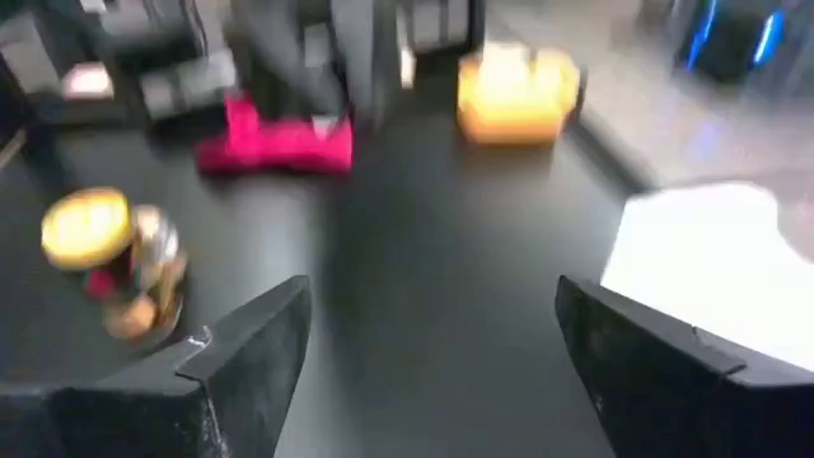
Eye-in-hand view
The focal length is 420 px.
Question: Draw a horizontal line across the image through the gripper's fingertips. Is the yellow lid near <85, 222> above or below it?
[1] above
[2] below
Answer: 1

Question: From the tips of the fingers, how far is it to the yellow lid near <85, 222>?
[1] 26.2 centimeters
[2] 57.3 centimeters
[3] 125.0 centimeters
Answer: 1

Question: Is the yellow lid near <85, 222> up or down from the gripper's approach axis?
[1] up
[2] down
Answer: 2

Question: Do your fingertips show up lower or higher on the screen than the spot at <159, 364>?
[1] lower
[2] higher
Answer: 2

